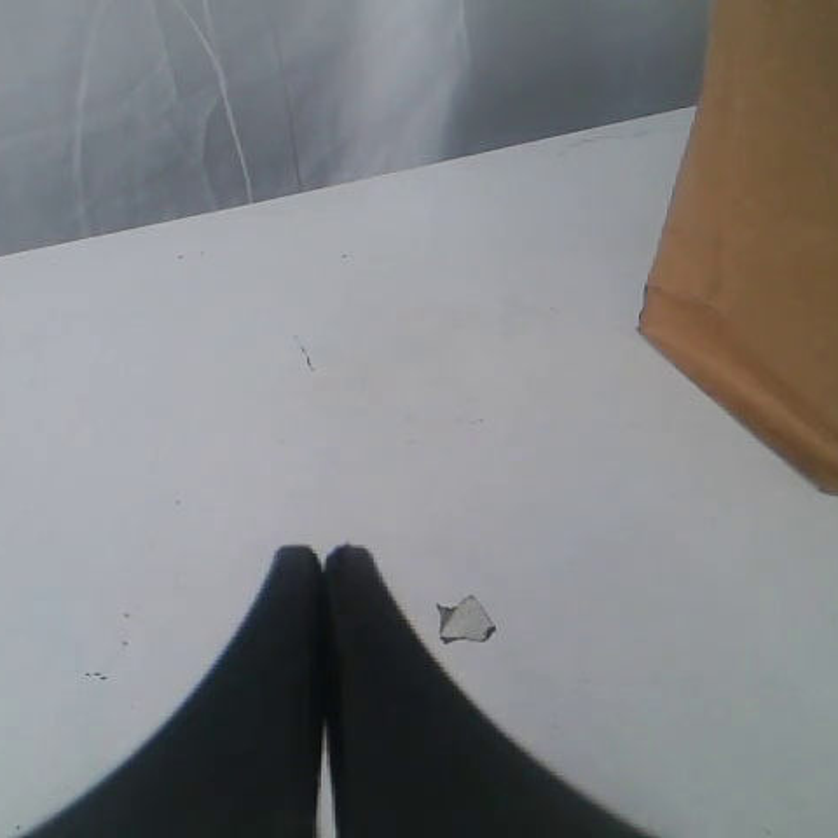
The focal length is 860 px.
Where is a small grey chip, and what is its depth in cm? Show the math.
Pixel: (468, 620)
Edge pixels: (441, 620), (491, 618)
Size in pixels = √((491 − 441)² + (620 − 618)²) = 50 px
Real size ≈ 1.9 cm
Distance from the camera = focal length × real size ÷ size in pixels = 860 × 1.9 ÷ 50 = 32.7 cm
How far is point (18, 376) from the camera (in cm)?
53.3
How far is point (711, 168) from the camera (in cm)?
34.6
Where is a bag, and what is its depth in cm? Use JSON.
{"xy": [784, 261], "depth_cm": 33.7}
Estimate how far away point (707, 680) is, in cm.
29.1
